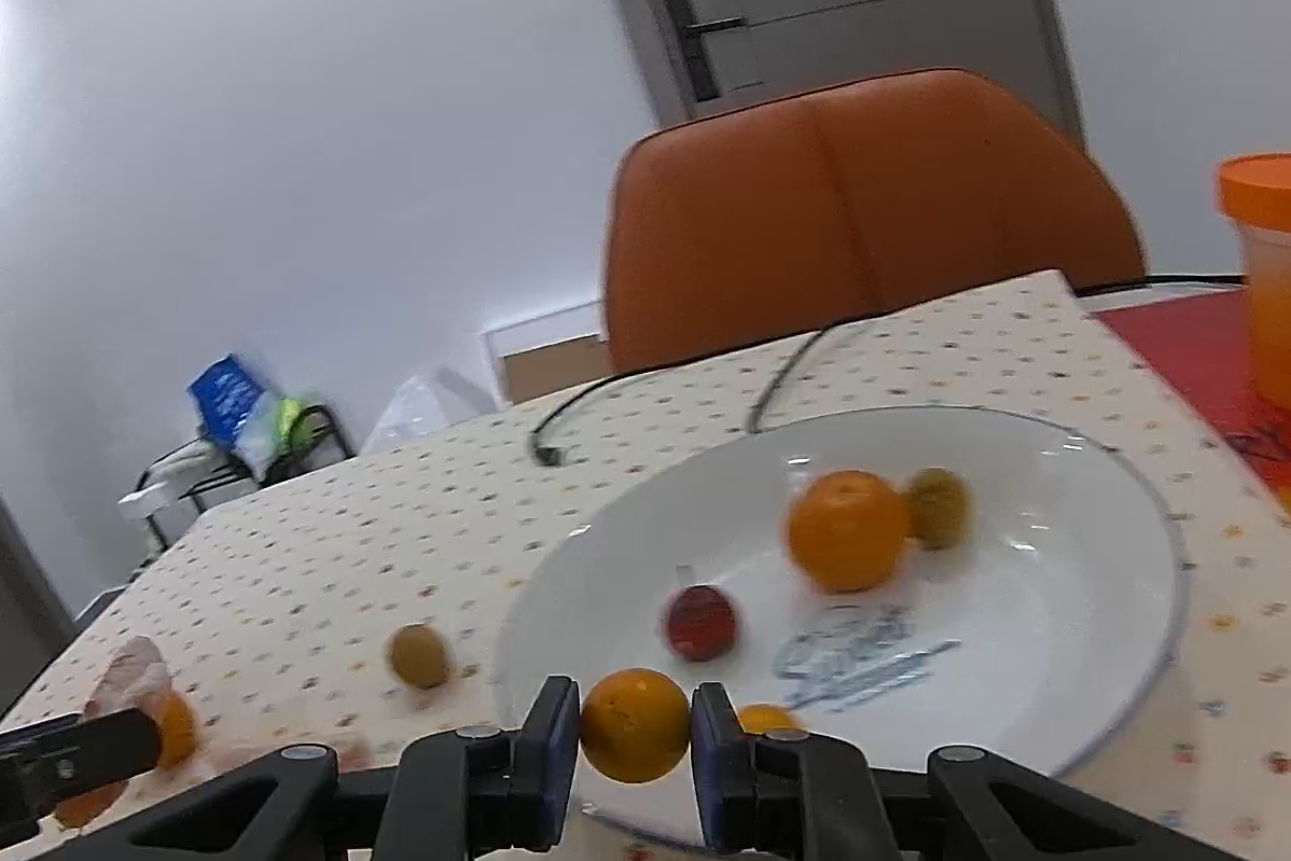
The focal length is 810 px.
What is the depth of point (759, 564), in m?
0.299
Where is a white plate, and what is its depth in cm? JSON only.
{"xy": [1027, 641], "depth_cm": 22.0}
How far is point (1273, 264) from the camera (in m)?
0.256
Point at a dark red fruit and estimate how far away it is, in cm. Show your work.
Location: (698, 618)
Edge pixels: (700, 585), (700, 661)
Size in the image = 661 - 585 = 76 px
Real size ~ 2.5 cm
Depth = focal length * real size / size in the image = 810 * 2.5 / 76 = 26.6 cm
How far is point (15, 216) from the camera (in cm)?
177.8
